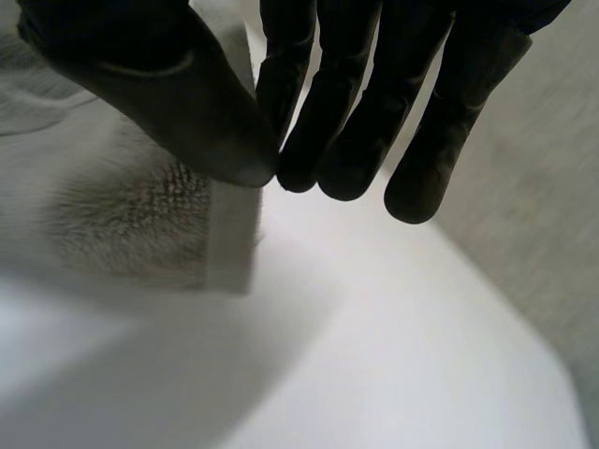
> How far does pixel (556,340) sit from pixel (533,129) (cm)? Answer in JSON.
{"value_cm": 33.4}
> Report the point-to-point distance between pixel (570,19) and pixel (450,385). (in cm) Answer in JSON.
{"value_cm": 51.9}
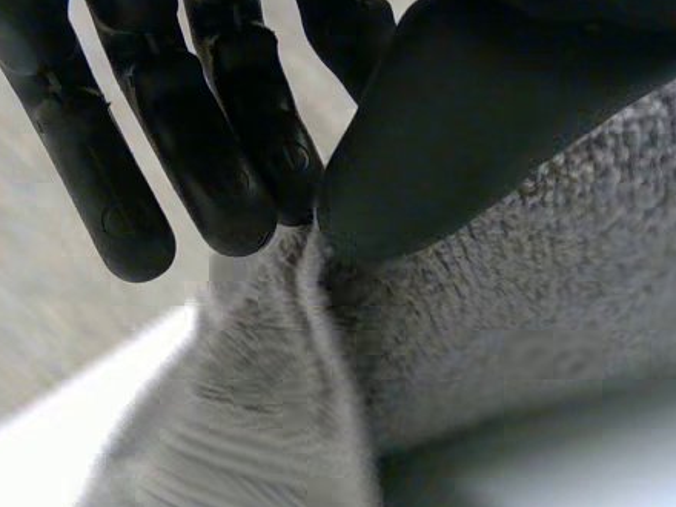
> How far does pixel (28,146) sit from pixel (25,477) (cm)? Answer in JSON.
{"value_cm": 29.9}
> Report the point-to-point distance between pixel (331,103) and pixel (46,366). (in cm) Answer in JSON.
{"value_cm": 40.2}
